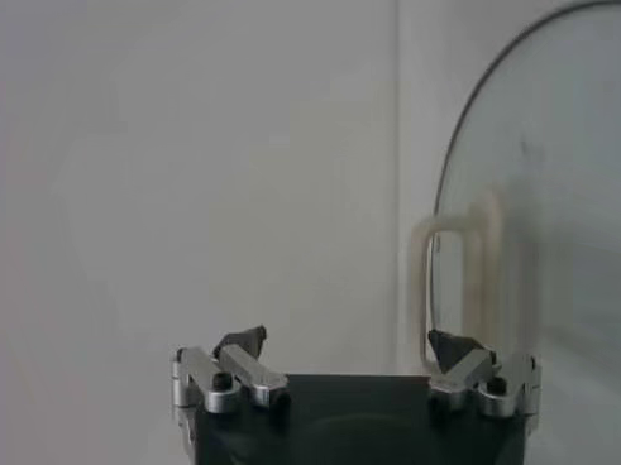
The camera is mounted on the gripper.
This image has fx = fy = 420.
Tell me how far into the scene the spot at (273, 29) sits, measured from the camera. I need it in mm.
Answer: 483 mm
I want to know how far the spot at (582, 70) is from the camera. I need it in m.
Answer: 0.181 m
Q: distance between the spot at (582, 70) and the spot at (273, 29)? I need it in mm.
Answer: 380 mm
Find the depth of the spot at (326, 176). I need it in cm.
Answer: 49.2 cm
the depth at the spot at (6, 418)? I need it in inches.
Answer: 19.6 in
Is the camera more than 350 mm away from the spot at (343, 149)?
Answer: yes
